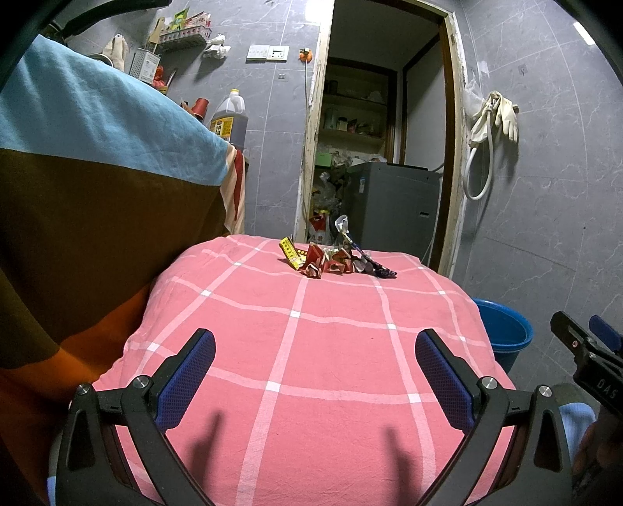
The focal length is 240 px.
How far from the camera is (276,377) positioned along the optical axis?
0.160 m

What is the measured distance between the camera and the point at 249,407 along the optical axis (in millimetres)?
129

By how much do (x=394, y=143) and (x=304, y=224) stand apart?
5.193ft

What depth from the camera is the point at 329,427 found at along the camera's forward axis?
122mm

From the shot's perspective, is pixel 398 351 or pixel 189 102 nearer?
pixel 398 351

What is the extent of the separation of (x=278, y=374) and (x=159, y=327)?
0.118 meters

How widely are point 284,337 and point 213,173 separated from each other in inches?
15.84

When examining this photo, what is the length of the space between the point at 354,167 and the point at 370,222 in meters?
0.446

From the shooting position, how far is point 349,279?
0.364m

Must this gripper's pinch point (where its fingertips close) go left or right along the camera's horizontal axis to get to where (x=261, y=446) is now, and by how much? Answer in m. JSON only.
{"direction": "left", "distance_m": 0.029}

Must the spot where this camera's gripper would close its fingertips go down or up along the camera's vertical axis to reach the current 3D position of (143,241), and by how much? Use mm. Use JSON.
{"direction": "up", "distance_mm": 62}

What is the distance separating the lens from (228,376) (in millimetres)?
151

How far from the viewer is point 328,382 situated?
161 mm

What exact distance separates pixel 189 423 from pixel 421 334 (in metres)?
0.143

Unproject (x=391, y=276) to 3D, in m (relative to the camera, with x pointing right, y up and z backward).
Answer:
(0.133, -0.025, -0.390)

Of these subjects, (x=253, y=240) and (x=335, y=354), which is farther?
(x=253, y=240)

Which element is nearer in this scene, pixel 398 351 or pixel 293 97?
pixel 398 351

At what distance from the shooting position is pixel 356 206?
141.3 centimetres

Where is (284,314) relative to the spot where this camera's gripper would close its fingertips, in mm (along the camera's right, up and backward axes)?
(-29, -19, -112)

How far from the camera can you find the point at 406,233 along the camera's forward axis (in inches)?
52.71

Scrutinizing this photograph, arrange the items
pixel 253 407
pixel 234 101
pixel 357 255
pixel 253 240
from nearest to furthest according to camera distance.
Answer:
pixel 253 407, pixel 357 255, pixel 253 240, pixel 234 101

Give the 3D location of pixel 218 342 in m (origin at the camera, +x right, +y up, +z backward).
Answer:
(-0.081, -0.068, -0.184)

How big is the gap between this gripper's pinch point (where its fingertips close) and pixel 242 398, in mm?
72

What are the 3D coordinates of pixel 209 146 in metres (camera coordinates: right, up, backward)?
(-0.201, 0.225, -0.395)

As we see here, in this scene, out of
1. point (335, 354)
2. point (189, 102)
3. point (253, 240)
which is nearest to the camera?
point (335, 354)

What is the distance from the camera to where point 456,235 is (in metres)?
0.970

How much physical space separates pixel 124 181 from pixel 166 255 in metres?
0.173
